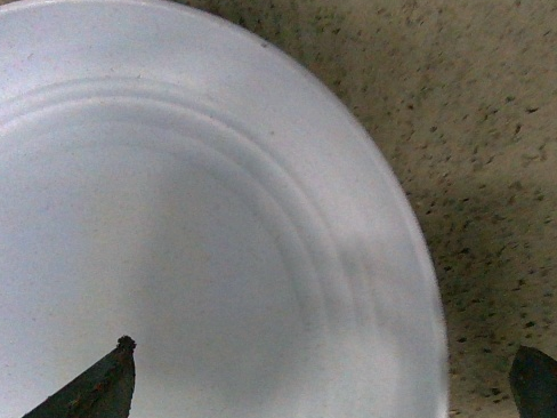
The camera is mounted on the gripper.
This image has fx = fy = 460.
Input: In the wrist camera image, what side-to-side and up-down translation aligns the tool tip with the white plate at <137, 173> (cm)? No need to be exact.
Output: left 6, up 2
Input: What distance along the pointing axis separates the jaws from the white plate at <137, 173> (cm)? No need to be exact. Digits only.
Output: 6
